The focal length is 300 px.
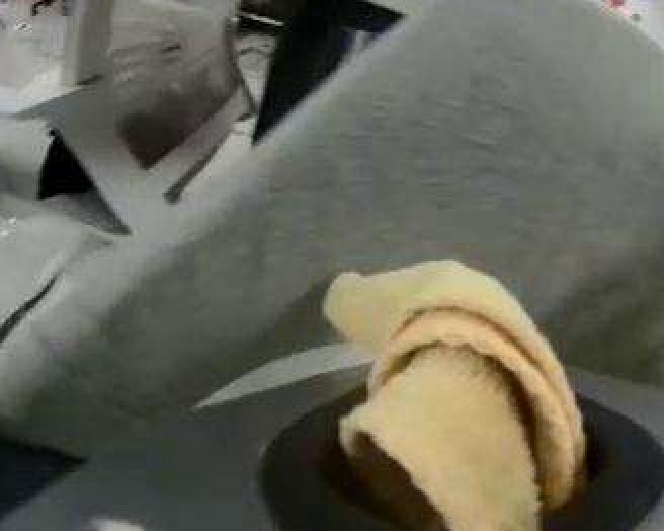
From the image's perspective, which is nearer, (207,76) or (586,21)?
(586,21)

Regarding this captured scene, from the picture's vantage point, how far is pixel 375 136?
12.4 centimetres

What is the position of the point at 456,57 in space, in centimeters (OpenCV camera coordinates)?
(4.8, -8.9, 10.4)

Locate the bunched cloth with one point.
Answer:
(468, 394)

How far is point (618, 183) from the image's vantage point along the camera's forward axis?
0.377 feet

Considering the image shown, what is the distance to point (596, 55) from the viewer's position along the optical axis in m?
0.093

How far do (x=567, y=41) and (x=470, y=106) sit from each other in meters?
0.068

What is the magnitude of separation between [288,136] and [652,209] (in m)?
0.213

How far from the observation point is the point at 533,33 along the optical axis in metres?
0.094

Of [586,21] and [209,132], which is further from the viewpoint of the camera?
[209,132]

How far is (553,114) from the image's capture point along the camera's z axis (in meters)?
0.109

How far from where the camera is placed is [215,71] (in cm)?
55.1

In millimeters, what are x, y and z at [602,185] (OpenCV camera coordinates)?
(145, -40, 118)

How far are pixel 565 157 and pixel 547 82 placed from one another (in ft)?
0.135

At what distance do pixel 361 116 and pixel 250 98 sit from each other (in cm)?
68.4

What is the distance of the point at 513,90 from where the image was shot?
10.7 centimetres

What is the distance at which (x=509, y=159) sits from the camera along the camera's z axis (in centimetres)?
12.1
